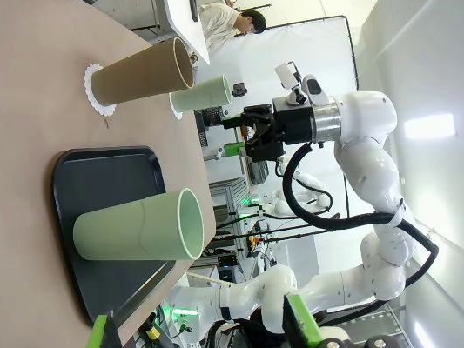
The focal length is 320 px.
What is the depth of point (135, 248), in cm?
35.9
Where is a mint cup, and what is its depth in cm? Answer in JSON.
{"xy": [137, 228], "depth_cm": 35.0}
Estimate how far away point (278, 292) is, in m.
0.84
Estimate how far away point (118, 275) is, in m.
0.47
